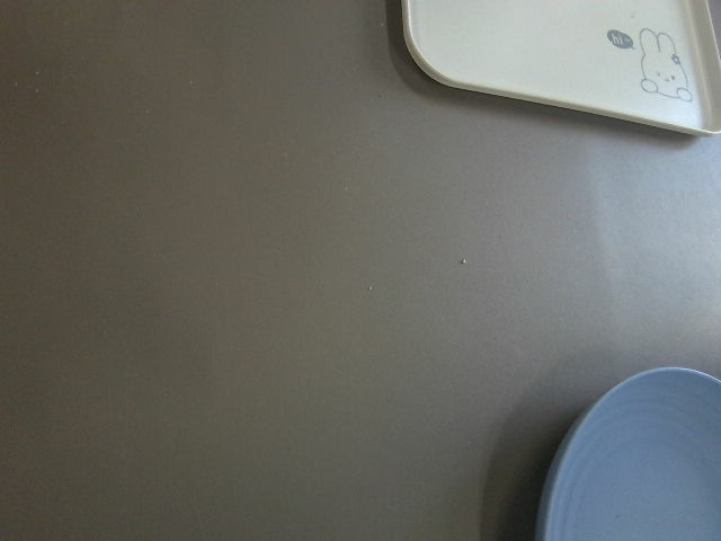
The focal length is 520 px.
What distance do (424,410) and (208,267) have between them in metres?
0.14

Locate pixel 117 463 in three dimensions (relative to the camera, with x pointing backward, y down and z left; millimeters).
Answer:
(-235, 86, 109)

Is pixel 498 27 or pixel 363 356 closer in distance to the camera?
pixel 363 356

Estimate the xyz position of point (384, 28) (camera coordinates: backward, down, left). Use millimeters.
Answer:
(-338, -158, -16)

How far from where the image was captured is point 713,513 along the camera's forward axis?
13.81 inches

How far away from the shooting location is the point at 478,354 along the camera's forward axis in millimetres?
314

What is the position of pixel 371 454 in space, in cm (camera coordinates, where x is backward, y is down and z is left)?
(-27.7, 9.7, -0.6)

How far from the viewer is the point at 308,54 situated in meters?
0.31

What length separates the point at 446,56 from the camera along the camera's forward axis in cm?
34.7

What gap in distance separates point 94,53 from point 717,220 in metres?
0.46

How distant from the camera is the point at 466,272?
1.059 ft

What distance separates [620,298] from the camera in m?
0.36

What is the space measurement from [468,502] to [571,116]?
0.28 m

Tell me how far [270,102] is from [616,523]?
0.33m

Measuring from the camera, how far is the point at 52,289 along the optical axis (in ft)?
0.79

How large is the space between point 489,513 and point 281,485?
12.2cm

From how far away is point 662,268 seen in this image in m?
0.39

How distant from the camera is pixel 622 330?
0.36m

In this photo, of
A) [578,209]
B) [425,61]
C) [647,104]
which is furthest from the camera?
[647,104]

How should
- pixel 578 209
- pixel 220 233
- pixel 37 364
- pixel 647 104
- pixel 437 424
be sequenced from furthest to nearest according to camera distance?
pixel 647 104, pixel 578 209, pixel 437 424, pixel 220 233, pixel 37 364

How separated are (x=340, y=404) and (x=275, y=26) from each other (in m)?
0.22

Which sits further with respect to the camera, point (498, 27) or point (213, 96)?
point (498, 27)
